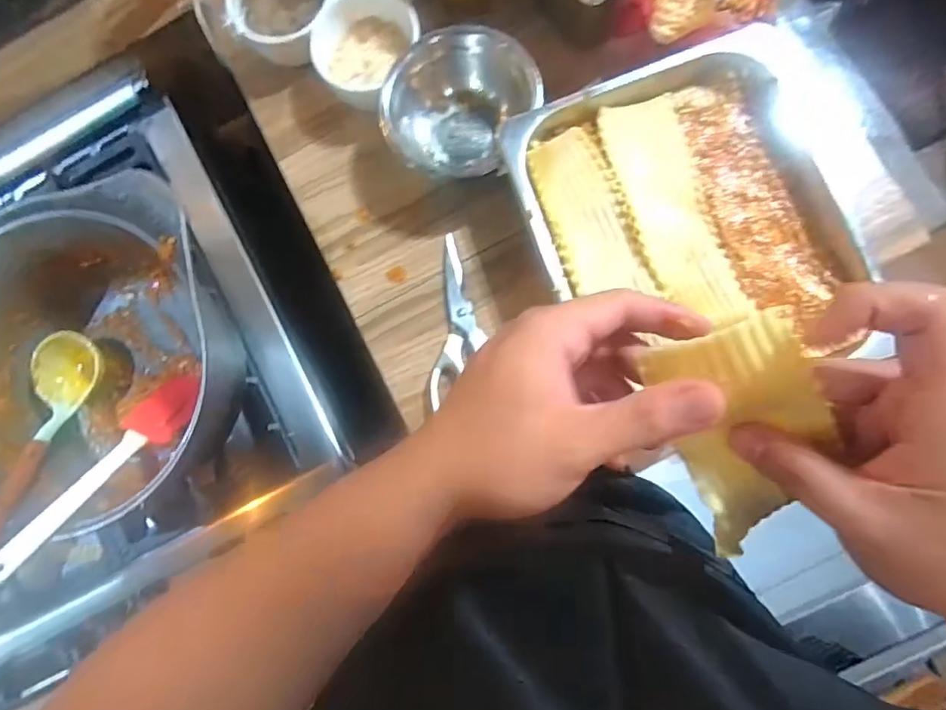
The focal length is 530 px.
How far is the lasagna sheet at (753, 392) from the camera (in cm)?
26.2
